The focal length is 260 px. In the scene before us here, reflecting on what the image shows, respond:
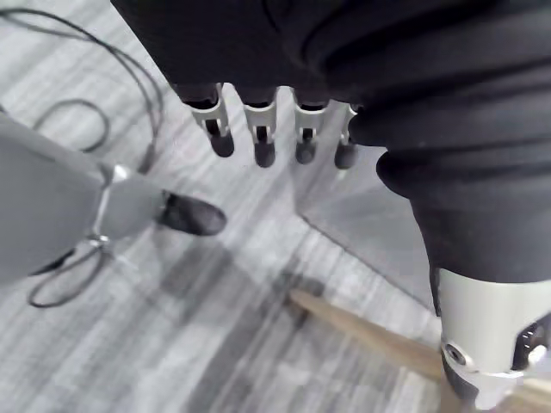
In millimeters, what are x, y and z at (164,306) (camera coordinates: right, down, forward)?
(-217, 169, 479)

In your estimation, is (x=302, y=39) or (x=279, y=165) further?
(x=279, y=165)

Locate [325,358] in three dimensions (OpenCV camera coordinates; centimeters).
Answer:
(9.2, 30.7, 55.9)

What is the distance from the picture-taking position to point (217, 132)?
6.25 inches

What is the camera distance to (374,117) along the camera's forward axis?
0.062m

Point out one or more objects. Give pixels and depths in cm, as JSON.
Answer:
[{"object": "wooden chair leg", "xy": [370, 336], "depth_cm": 32.9}]

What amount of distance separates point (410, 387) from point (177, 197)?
68.3 centimetres

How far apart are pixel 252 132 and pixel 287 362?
0.508 meters

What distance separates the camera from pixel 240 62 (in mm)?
84

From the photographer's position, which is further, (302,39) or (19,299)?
(19,299)

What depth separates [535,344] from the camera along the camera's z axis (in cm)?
8.3

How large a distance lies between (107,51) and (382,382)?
2.996 feet

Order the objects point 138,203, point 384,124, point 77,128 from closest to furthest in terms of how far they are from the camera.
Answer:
point 384,124
point 138,203
point 77,128

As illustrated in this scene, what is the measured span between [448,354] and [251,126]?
14.7 cm

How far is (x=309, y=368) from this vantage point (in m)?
0.545

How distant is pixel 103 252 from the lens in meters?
0.463

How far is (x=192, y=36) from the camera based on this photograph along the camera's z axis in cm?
7.6

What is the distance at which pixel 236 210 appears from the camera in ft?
1.804
